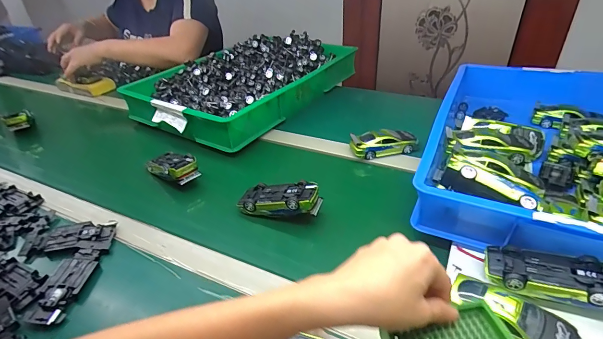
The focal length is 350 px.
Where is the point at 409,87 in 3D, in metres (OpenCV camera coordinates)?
(0.530, -0.405, 1.739)

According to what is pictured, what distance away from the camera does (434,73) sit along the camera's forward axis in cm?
167.0

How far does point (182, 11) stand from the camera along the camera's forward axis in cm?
106.5

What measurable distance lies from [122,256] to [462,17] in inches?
62.20

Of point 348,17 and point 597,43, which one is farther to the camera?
point 348,17

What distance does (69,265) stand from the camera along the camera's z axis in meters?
0.471

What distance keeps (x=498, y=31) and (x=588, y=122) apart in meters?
1.012

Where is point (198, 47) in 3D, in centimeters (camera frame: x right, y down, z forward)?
(-30.0, -35.4, 102.5)

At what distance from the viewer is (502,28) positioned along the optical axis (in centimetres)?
148.4

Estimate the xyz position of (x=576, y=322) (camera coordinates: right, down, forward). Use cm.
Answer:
(29.3, 16.4, 37.7)

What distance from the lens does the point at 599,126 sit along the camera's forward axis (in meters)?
0.645

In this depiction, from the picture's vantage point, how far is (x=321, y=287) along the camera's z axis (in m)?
0.243

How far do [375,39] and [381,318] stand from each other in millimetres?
1620

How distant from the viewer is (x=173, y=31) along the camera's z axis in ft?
3.391

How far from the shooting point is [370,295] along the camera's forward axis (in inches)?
9.55

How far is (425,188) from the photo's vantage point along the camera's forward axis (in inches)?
17.91

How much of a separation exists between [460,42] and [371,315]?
1.626 metres

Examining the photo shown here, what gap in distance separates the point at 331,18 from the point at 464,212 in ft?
4.524

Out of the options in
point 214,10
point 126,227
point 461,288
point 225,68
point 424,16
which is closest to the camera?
point 461,288

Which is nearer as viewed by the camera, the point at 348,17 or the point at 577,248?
the point at 577,248

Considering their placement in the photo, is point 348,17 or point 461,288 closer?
point 461,288

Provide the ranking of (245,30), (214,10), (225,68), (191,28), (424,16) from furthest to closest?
(424,16)
(245,30)
(214,10)
(191,28)
(225,68)

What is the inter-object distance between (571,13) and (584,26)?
66mm
